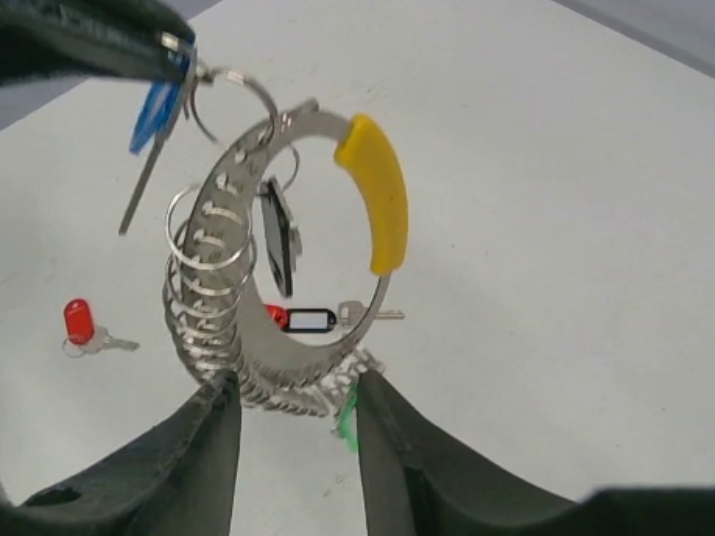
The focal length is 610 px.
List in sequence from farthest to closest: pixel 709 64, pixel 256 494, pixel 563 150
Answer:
pixel 709 64 > pixel 563 150 > pixel 256 494

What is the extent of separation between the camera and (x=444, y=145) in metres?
0.583

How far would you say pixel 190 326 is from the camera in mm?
169

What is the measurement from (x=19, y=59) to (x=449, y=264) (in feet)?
1.318

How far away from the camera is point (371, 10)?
2.346 ft

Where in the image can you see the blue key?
(151,128)

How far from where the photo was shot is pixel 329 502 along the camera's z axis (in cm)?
40.2

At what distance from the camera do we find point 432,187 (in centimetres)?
55.5

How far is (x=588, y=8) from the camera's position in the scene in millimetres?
683

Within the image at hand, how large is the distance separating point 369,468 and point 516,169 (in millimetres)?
481

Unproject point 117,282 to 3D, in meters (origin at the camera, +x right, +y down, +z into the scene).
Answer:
(-0.213, 0.013, 0.523)

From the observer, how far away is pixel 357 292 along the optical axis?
0.498 metres

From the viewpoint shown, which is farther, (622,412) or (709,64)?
(709,64)

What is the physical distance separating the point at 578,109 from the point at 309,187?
0.860 feet

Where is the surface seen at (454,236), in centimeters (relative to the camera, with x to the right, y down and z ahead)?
(8.0, -2.6, 52.2)

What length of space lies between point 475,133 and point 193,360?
1.528 ft

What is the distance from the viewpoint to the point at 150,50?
126 millimetres

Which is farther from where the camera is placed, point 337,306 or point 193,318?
point 337,306
